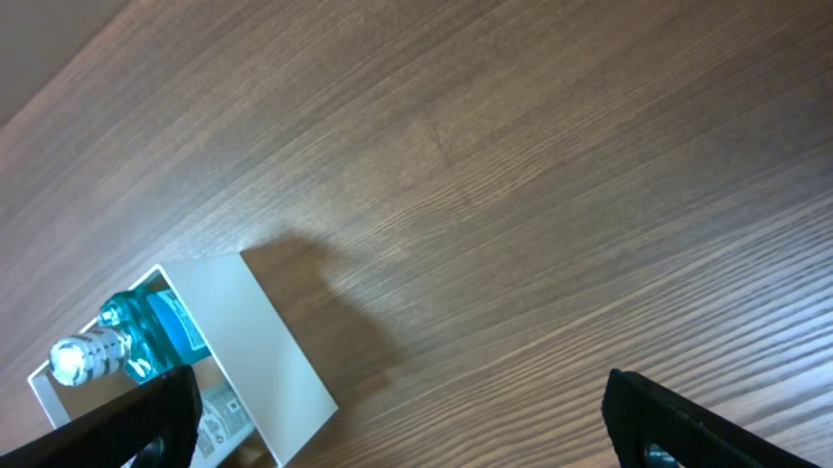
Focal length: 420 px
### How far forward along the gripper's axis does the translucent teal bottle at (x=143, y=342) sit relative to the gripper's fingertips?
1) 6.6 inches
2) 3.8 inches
1) 6.6 inches

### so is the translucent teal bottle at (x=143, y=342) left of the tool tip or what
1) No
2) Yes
2) Yes

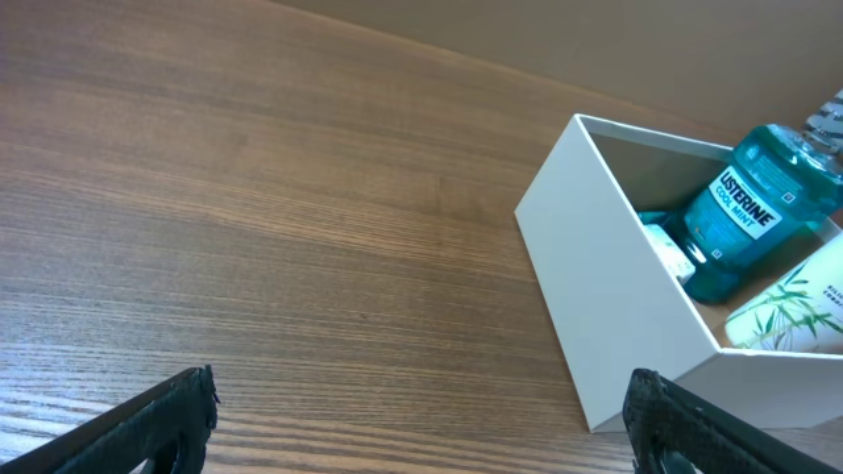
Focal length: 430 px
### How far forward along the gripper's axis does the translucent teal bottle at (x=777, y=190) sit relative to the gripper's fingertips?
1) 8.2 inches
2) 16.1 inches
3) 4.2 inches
1) 8.2 inches

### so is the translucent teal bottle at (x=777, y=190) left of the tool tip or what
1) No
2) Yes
1) No

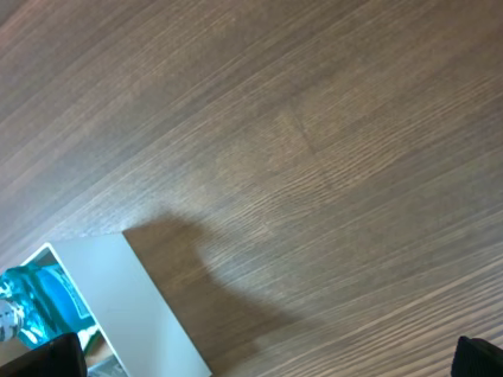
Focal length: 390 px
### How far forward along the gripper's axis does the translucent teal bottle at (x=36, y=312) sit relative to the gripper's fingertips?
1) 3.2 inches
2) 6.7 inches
2) 6.7 inches

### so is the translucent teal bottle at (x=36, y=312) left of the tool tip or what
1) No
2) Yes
2) Yes

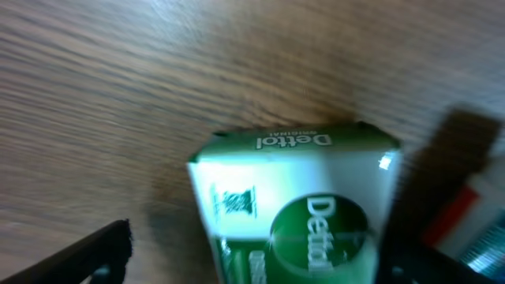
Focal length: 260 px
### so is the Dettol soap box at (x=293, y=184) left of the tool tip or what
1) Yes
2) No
2) No

